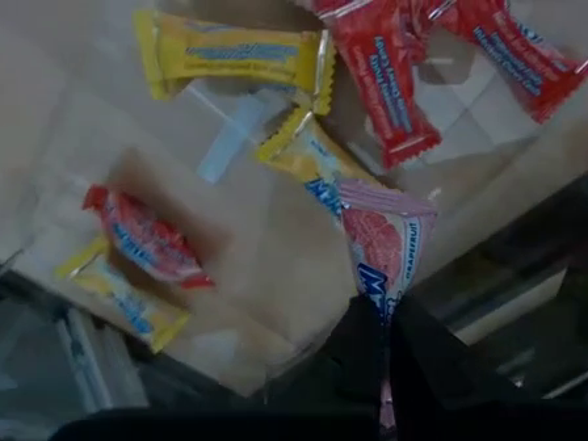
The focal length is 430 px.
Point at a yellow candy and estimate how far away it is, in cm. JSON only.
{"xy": [192, 47], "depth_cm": 12.6}
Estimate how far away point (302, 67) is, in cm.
13.2
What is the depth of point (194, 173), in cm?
16.7
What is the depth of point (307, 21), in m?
0.13
